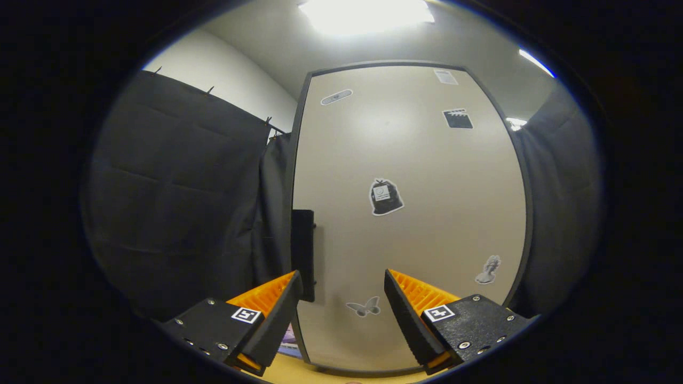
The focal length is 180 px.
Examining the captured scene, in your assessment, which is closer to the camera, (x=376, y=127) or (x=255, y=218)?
(x=376, y=127)

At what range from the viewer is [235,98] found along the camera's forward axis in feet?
4.046

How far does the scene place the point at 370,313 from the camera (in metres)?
0.187

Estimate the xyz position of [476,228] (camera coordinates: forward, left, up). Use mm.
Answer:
(163, -172, -47)

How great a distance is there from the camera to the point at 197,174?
24.28 inches

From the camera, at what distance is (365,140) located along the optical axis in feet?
0.769

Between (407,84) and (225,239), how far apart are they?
99.5 cm

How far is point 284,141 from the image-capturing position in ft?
3.998

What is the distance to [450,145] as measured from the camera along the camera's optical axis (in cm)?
18.9

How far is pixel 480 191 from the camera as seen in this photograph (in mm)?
167

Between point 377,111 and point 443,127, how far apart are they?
10.7 centimetres

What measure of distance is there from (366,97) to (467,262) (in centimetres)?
33.1

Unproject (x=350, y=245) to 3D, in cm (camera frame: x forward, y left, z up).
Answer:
(21.6, -1.1, -7.4)

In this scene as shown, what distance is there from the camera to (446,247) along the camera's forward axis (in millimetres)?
175

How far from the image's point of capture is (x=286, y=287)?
112 millimetres

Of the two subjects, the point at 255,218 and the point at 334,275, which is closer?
the point at 334,275

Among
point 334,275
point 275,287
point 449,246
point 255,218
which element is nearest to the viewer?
point 275,287

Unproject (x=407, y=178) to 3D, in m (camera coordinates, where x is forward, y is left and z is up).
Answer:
(0.205, -0.084, 0.026)

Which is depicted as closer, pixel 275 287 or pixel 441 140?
pixel 275 287

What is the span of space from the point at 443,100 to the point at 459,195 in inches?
7.08

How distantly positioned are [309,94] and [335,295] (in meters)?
0.425

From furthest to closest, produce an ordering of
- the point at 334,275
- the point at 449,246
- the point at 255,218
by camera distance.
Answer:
the point at 255,218, the point at 334,275, the point at 449,246

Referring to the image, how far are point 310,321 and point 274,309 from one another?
20.8cm
